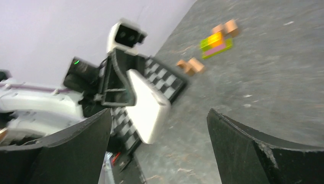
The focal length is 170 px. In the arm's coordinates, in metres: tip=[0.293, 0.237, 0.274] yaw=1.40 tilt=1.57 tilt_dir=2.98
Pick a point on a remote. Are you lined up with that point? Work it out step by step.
Remote: at (148, 106)
Going straight down, the gripper lands at: (254, 169)
Gap right in the image ≈ -0.029 m
Gap up in the image ≈ 0.024 m
Image right, in the arm's axes = (cos(yaw), sin(yaw)) = (cos(1.40), sin(1.40)) = (0.170, 0.985)
Image up, in the arm's axes = (-sin(yaw), cos(yaw)) = (-0.985, 0.170)
Move = gap right · image right + gap up · image up = -0.029 · (0.170, 0.985) + 0.024 · (-0.985, 0.170) = (-0.029, -0.024) m
New position = tip + move = (0.293, 0.237) + (-0.029, -0.024) = (0.264, 0.213) m
Length of the move = √((-0.029)² + (-0.024)²) = 0.038 m
Lined up (within 0.02 m)? 0.038 ≥ 0.02, so no
